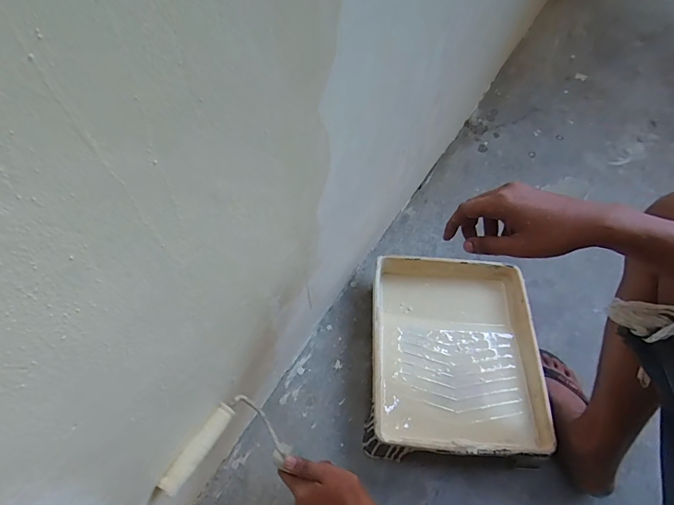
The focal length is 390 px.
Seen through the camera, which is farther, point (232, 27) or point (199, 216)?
point (199, 216)

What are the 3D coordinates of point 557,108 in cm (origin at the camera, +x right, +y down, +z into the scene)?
(63.1, -41.2, 112.7)

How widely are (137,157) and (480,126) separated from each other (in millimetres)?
1061

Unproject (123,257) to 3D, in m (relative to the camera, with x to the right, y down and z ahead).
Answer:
(-0.131, 0.003, 0.242)

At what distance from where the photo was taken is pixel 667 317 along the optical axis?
1.348 ft

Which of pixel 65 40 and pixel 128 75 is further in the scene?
pixel 128 75

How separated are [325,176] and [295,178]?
6.0 cm

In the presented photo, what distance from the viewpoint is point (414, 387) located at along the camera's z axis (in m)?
0.683

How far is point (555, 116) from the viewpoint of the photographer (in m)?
1.115

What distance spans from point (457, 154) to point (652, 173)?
1.606 feet

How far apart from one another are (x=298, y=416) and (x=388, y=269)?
0.329 meters

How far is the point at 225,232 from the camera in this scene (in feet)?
1.067

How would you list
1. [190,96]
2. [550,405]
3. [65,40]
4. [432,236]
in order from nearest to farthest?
[65,40]
[190,96]
[550,405]
[432,236]

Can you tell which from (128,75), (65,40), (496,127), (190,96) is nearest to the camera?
(65,40)

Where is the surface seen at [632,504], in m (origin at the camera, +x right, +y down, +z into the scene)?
(0.477, 0.408, 0.636)

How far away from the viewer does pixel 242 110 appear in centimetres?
27.2

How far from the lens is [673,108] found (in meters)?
1.127

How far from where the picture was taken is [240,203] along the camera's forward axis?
0.325 metres

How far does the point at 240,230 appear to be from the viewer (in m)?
0.344

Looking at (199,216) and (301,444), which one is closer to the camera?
(199,216)

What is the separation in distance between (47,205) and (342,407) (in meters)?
0.620

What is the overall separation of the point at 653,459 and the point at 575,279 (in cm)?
34.0

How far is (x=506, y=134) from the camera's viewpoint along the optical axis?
1070 mm
